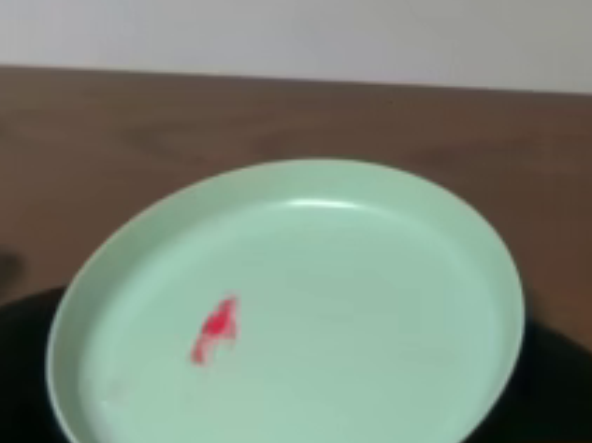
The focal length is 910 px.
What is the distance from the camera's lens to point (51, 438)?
1.132 feet

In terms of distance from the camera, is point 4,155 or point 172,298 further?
point 4,155

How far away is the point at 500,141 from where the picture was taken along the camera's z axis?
53.5 cm

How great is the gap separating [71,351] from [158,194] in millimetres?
170

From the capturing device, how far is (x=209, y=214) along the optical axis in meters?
0.411

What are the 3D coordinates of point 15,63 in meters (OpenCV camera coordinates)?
(-0.212, -0.121, 0.703)

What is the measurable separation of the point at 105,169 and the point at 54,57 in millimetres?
180

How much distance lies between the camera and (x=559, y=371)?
0.328 meters

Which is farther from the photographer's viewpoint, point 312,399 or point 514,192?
point 514,192

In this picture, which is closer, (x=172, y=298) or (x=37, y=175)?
(x=172, y=298)

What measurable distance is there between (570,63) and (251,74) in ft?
0.717

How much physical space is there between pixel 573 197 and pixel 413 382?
0.623ft

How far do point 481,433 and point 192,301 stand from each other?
0.131 m

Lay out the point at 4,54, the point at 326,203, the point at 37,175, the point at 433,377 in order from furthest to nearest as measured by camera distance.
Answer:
the point at 4,54
the point at 37,175
the point at 326,203
the point at 433,377

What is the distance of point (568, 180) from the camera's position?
48.9 centimetres

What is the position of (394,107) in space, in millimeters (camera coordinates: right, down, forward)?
(64, -74, 589)

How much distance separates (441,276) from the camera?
0.371 meters

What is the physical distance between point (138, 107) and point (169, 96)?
2.3 cm

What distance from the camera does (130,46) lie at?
0.660 metres

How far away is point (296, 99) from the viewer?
610mm

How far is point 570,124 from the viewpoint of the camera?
1.800 feet

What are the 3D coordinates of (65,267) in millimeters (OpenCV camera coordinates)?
(-114, 23, 461)

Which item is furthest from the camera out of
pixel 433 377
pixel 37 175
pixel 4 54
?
pixel 4 54
